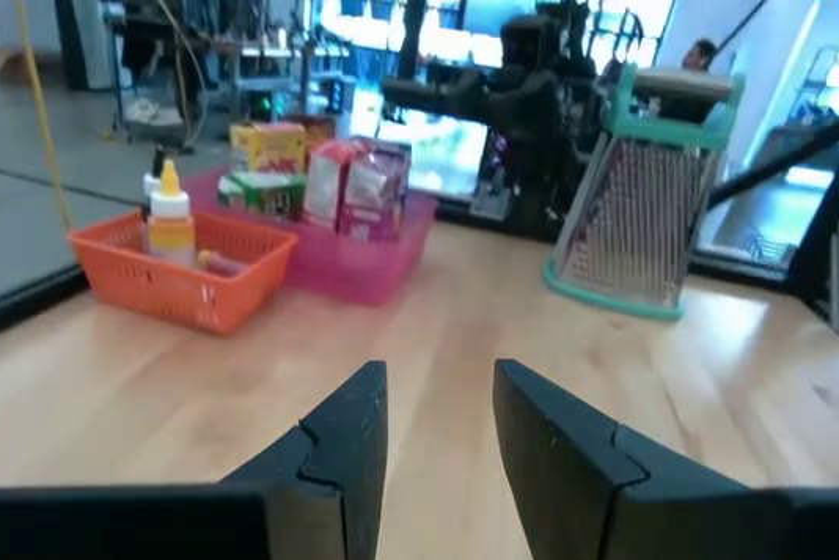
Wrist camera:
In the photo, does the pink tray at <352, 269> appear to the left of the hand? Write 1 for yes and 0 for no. 1
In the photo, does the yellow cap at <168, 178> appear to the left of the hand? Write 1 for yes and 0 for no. 1
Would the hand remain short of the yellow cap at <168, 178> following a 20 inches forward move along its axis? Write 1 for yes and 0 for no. 0
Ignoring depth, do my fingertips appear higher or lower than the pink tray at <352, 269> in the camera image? In the camera image, the fingertips appear lower than the pink tray at <352, 269>.
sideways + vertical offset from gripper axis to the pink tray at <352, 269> Move 4.7 centimetres to the left and 9.1 centimetres down.
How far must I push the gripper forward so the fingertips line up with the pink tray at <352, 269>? 35.8 centimetres in the pointing direction.
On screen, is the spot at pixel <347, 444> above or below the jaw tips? The spot at pixel <347, 444> appears below the jaw tips in the frame.
